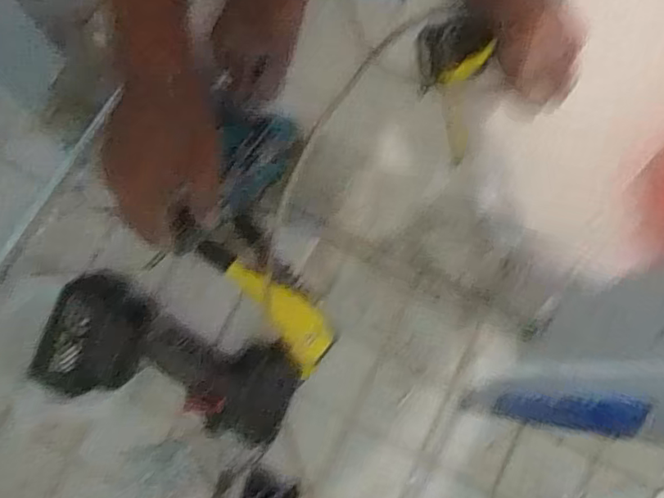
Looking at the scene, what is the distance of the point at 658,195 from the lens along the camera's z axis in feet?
2.329

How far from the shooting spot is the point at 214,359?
0.627 metres

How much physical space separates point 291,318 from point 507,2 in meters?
0.438

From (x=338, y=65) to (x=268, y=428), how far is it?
44.8cm

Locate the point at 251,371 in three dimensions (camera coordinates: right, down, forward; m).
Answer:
(-0.083, 0.126, 0.623)

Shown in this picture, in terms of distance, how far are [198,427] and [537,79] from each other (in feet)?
1.802

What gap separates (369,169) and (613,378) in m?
0.356

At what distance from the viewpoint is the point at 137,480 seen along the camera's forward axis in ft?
2.024

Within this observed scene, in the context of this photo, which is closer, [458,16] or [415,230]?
[415,230]

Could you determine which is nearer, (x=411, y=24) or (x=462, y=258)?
(x=462, y=258)

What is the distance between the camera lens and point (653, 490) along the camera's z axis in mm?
658

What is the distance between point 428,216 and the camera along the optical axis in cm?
67.2

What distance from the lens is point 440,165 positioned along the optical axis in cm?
70.9

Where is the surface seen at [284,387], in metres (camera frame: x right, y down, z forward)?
(-0.049, 0.143, 0.622)

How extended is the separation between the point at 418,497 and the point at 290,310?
23.7cm

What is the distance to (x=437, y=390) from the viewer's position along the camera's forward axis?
26.16 inches

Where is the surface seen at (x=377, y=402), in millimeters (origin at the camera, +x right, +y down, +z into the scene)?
(48, 166, 661)

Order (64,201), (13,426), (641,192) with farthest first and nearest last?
(641,192) > (64,201) > (13,426)

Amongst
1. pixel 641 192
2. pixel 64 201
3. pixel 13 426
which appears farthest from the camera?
pixel 641 192

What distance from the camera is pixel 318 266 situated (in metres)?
0.672

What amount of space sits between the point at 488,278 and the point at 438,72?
262mm

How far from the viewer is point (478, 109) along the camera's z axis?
2.465ft
